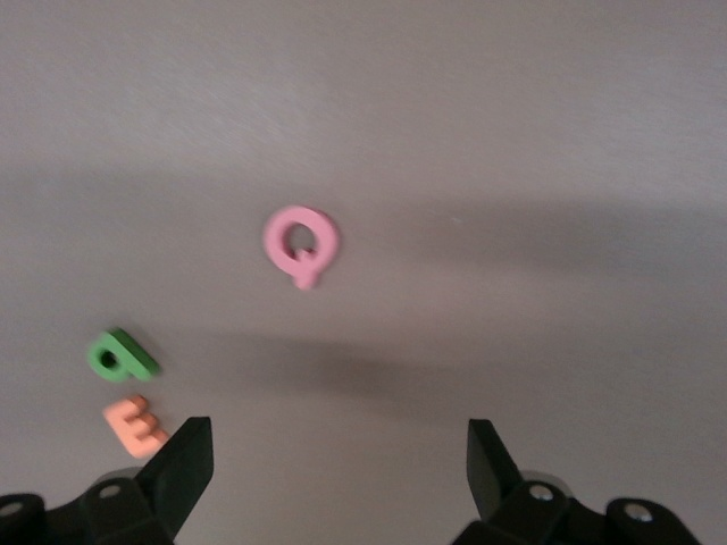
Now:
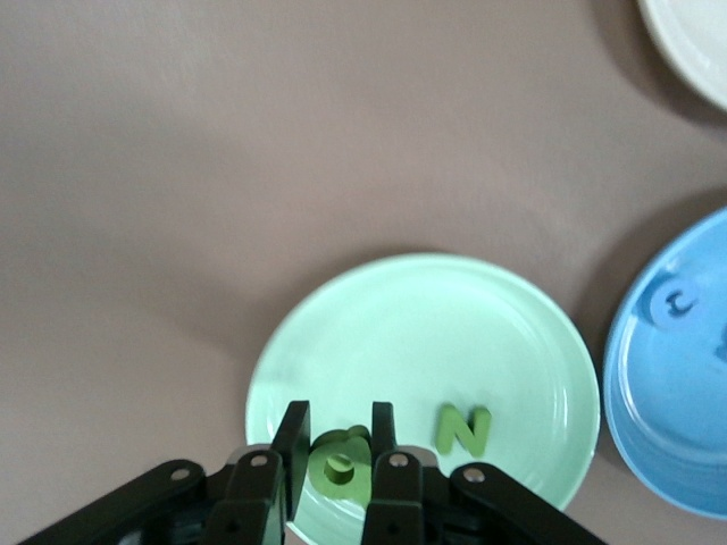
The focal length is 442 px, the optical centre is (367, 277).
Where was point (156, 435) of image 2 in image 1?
out of view
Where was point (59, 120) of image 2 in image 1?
[609, 428]
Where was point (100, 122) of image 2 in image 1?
[651, 416]
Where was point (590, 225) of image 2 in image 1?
out of view
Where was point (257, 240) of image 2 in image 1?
out of view
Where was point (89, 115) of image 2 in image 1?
[638, 414]
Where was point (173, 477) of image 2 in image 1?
on the gripper
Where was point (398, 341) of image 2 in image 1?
out of view
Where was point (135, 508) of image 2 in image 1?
on the gripper
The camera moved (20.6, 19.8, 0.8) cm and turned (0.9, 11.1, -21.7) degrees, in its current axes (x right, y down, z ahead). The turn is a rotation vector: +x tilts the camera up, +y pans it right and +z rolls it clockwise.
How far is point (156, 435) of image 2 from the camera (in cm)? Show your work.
Same point in image 1: out of view, so can't triangulate
Depth by eye ≈ 27.2 cm
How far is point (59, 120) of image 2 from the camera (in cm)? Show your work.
Same point in image 1: (609, 428)
Lens distortion: small
Without the rotation = (609, 428) rotated by (-0.9, -11.1, 21.7) degrees = (443, 484)
Shift in x = 443 - 59 = 384 px
Pixels from centre = 443 - 367 = 76 px
Depth = (focal length × move right - pixels from centre × move ahead) / shift = (442 × 20.6 - 76 × 0.8) / 384 = (9105.2 - 60.8) / 384 = 9044.4 / 384 = 23.6 cm
